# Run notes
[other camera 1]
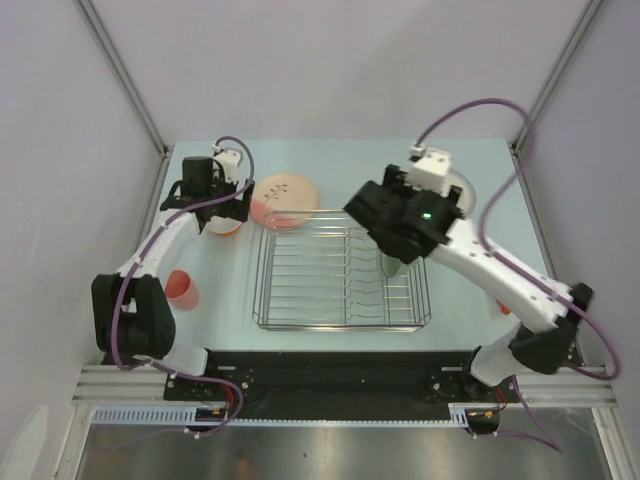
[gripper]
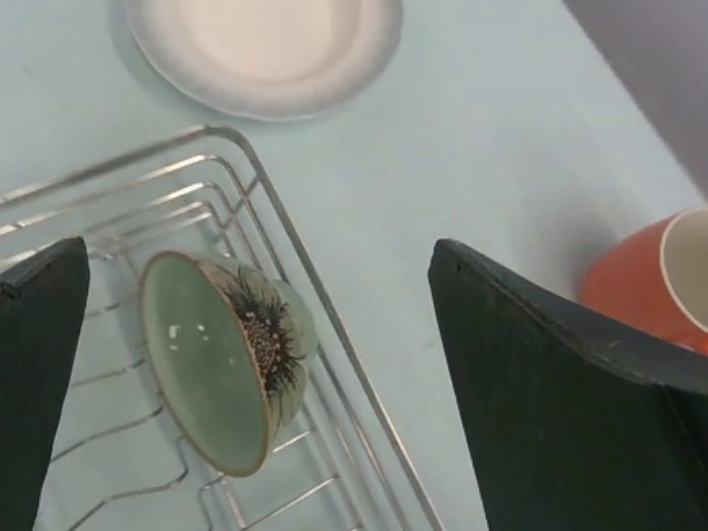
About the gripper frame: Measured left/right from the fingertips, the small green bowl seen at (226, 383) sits 1.7 cm left.
